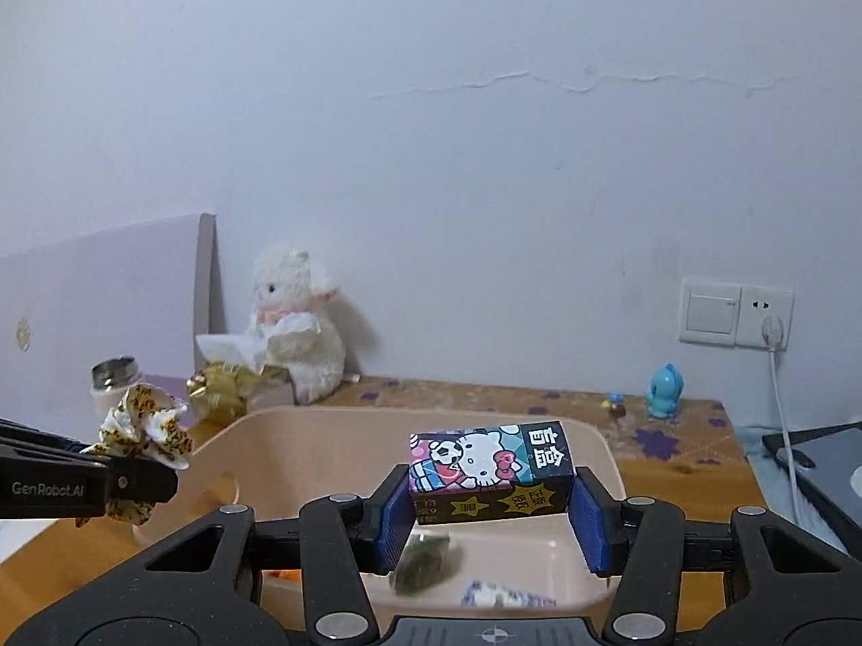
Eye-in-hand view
So that the arms' paths don't cross, which object should the right-hand arm in the image handle, the blue figurine or the plush lamb? the blue figurine
With a barrier placed midway between the plush lamb and the blue figurine, which side of it in the image, right or left, would the arm reach to grab the blue figurine? right
